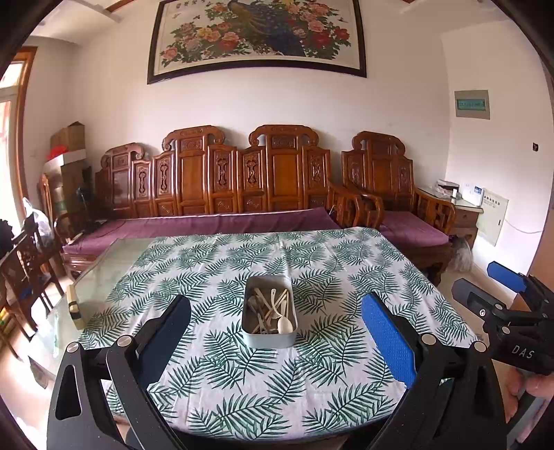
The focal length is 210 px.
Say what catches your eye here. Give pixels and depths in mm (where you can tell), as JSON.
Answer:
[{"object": "bare glass strip", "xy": [104, 270]}, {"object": "leaf-print tablecloth", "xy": [312, 277], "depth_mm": 662}, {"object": "carved wooden sofa", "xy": [215, 180], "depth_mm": 1500}, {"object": "armchair", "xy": [398, 194], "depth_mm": 1581}, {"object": "white spoon", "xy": [285, 325], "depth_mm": 433}, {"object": "grey rectangular tin", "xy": [269, 338], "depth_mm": 404}]

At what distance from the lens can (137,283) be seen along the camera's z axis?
602 mm

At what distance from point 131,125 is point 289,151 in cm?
138.2

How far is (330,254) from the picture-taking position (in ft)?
2.603

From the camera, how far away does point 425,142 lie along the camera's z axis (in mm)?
1507

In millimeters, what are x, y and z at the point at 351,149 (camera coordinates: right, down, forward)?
(603, -694, 1541)

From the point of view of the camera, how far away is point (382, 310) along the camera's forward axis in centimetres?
9.3

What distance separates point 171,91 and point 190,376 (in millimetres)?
1829

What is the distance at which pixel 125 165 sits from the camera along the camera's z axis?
1410 millimetres

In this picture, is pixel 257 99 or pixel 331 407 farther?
pixel 257 99

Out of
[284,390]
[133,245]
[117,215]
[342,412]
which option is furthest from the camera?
[117,215]

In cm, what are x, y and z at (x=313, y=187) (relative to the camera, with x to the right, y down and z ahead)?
(27.6, -36.1, 155.3)

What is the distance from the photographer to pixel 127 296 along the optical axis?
1.771ft

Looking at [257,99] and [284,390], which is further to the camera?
[257,99]

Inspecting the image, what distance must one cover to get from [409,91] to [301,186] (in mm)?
1413

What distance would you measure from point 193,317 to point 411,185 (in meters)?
1.874

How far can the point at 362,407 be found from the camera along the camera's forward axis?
275 mm

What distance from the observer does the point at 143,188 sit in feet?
4.820
